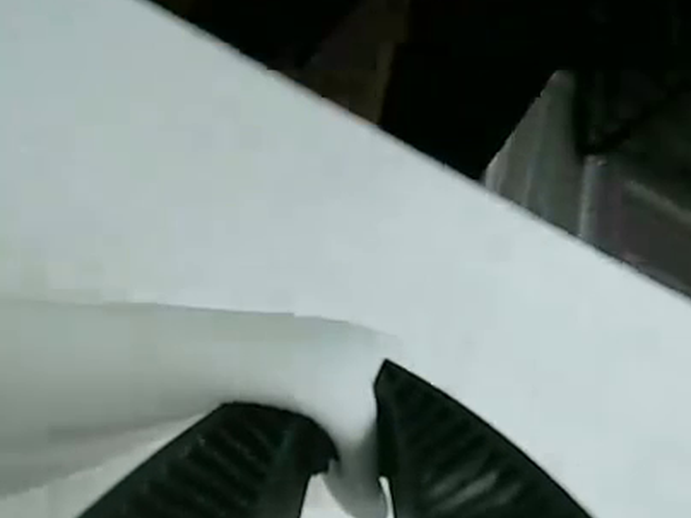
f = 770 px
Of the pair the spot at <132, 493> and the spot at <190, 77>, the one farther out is the spot at <190, 77>.
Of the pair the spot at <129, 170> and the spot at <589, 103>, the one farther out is the spot at <589, 103>.
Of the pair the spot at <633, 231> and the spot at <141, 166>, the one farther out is the spot at <633, 231>.
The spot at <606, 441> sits 17.7 in from the camera.
